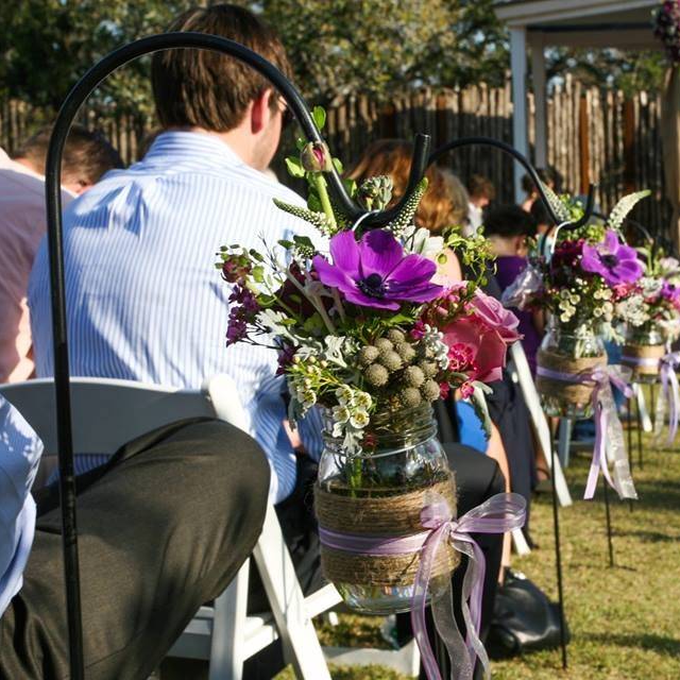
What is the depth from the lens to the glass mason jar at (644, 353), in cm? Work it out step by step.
Edges: (643, 326), (643, 381)
Real size parallel to the image plane ~ 28.5 cm
Apparent size = 381 - 326 = 55 px
Focal length ~ 1200 px
Depth = focal length * real size / apparent size = 1200 * 28.5 / 55 = 621.8 cm
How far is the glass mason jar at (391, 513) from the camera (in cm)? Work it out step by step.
Edges: (397, 414), (397, 613)
Real size parallel to the image plane ~ 32.7 cm
Apparent size = 613 - 414 = 199 px
Depth = focal length * real size / apparent size = 1200 * 32.7 / 199 = 197.2 cm
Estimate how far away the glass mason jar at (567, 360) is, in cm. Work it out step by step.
Edges: (553, 315), (553, 417)
Real size parallel to the image plane ~ 36.7 cm
Apparent size = 417 - 315 = 102 px
Depth = focal length * real size / apparent size = 1200 * 36.7 / 102 = 431.8 cm
